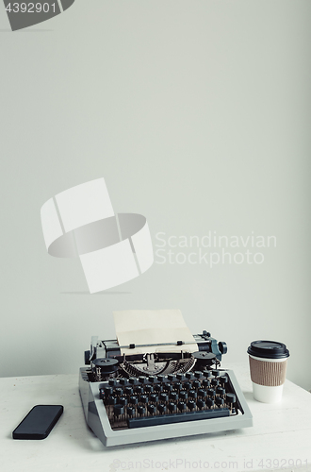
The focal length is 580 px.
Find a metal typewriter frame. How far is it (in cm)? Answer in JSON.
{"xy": [158, 429], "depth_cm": 104.6}
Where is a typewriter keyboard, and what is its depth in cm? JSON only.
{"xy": [168, 398], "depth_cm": 109.7}
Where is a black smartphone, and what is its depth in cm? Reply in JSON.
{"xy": [39, 422], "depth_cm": 111.2}
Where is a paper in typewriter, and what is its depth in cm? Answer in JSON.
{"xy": [153, 331], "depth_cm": 128.8}
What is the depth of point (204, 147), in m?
1.568
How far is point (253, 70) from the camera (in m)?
1.588
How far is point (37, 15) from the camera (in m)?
1.476
